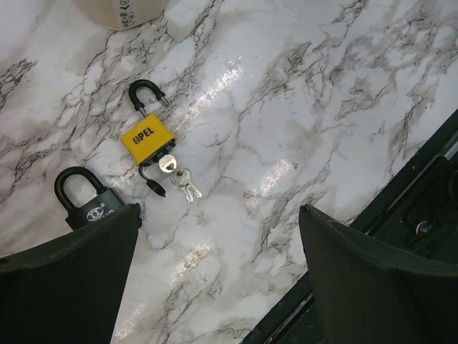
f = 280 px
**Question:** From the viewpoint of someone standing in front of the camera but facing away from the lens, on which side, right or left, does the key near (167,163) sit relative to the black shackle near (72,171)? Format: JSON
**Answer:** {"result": "right"}

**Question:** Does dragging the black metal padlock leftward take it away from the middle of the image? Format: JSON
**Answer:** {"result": "yes"}

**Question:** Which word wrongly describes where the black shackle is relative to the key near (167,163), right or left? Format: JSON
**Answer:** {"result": "right"}

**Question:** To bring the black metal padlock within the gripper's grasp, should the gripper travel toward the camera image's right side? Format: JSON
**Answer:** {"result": "no"}

